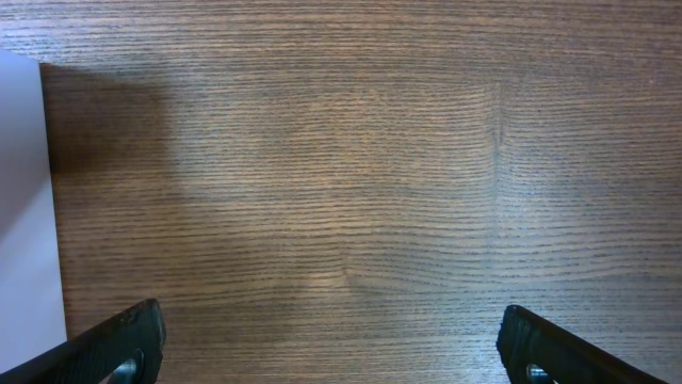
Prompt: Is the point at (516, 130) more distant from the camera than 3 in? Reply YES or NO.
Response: YES

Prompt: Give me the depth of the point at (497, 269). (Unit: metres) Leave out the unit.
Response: 0.175

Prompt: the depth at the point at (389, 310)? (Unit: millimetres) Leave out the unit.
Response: 174

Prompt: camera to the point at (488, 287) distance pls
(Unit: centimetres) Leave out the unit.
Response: 17.6

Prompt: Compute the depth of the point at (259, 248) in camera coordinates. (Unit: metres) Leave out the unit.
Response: 0.169

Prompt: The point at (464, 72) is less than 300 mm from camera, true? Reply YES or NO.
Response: YES

